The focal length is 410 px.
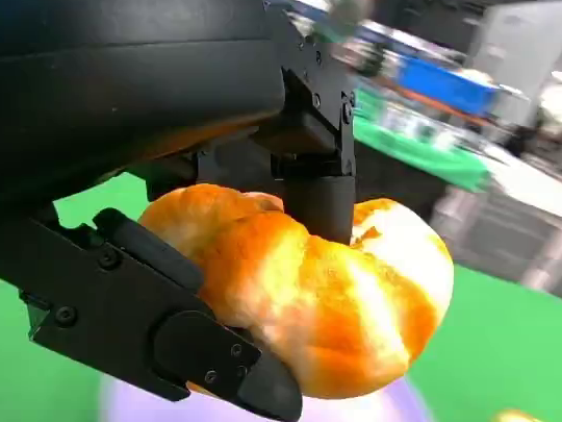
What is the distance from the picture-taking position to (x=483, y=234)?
42.60 inches

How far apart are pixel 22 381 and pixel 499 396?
347 mm

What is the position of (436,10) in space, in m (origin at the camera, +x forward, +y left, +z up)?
(1.990, -0.755, 0.973)

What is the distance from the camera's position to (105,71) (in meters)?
0.062

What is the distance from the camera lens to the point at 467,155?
38.48 inches

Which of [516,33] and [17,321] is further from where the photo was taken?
[516,33]

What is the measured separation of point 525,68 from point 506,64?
0.107 m

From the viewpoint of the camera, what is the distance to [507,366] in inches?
14.73

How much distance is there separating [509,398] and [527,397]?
0.021 m

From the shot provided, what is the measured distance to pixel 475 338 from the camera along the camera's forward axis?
1.318 ft

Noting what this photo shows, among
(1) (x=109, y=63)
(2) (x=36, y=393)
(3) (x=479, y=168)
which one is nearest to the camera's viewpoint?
(1) (x=109, y=63)

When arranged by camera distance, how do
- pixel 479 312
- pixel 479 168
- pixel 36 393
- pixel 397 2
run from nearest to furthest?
pixel 36 393 → pixel 479 312 → pixel 479 168 → pixel 397 2

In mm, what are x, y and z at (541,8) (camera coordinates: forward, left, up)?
(1190, -764, 595)

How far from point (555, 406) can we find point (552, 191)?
112.1 centimetres

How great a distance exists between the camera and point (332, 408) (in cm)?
26.0

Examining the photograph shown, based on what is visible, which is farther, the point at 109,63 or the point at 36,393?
the point at 36,393

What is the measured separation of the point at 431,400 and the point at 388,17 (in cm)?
218.7

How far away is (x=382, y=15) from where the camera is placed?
2.126 metres

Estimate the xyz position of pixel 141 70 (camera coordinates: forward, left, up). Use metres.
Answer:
(0.065, 0.022, 0.022)

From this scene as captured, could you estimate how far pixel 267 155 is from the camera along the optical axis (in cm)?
94.3

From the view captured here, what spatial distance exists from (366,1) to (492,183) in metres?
0.828

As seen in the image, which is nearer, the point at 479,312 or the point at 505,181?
the point at 479,312

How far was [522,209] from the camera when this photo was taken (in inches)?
40.13
